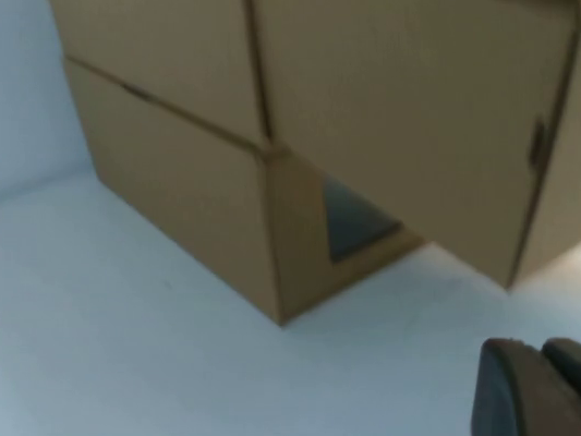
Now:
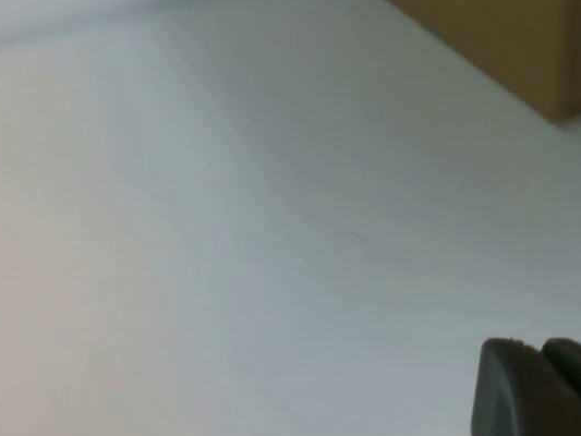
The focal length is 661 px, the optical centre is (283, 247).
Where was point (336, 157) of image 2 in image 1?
[98, 417]
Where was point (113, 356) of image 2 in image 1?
out of view
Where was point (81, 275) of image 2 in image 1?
out of view
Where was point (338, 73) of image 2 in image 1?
[90, 316]
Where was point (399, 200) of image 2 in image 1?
out of view
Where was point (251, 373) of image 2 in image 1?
out of view
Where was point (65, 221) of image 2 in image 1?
out of view
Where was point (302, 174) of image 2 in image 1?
out of view
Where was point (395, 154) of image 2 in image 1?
[154, 403]
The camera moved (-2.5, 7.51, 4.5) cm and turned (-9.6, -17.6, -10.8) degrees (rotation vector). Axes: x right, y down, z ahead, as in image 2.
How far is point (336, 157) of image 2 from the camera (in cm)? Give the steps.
Match in image 1: (98, 417)
Lens distortion: small
Without the rotation = (98, 417) rotated by (9.6, 17.6, 10.8) degrees = (290, 282)
Parallax in y = 282 - 157 = 125 px
Pixels from centre = 282 - 247 = 35 px
Depth = (focal length * move down - pixels from centre * move ahead) / parallax = (661 * 7.51 - 35 * 4.5) / 125 = (4964.11 - 157.5) / 125 = 4806.61 / 125 = 38.5 cm
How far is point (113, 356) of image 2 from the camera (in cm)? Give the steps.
Match in image 1: out of view, so can't triangulate
Estimated depth: about 30.7 cm
